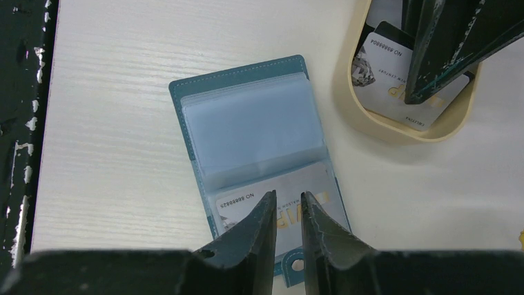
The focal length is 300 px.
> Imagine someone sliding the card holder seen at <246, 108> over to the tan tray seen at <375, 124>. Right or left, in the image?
Right
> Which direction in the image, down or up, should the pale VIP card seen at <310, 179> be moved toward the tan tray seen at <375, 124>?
Up
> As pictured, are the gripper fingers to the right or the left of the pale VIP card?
Left
